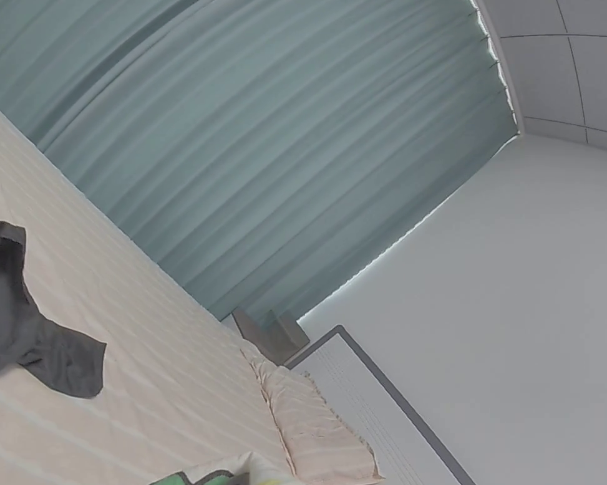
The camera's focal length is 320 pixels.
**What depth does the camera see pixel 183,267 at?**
Depth: 168.0cm.

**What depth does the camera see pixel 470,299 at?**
Depth: 151.9cm.

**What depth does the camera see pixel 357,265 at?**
Depth: 213.8cm.

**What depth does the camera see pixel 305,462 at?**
Depth: 90.0cm.

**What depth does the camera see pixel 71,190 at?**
Depth: 102.7cm.

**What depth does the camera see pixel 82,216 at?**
Depth: 95.6cm.

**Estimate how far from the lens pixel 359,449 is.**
108.5cm, roughly.

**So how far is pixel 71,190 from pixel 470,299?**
181.2cm or so.

